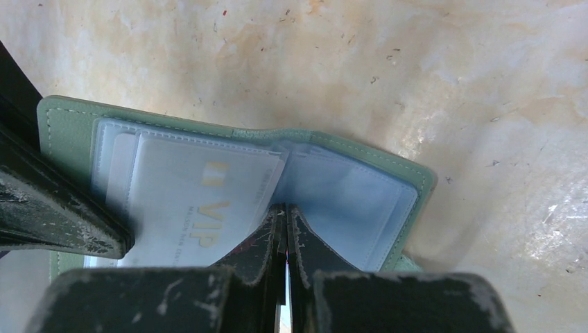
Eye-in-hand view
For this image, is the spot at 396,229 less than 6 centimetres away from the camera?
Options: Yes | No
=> No
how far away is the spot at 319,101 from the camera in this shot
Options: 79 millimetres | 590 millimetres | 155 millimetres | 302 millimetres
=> 155 millimetres
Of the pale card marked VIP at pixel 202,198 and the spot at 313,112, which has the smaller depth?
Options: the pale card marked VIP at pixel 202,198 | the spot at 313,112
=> the pale card marked VIP at pixel 202,198
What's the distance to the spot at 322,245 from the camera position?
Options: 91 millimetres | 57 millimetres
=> 91 millimetres
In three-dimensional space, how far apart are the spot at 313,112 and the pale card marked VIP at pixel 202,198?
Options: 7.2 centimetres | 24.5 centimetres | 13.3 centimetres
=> 7.2 centimetres
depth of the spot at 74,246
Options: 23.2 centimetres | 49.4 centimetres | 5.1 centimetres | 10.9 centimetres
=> 10.9 centimetres
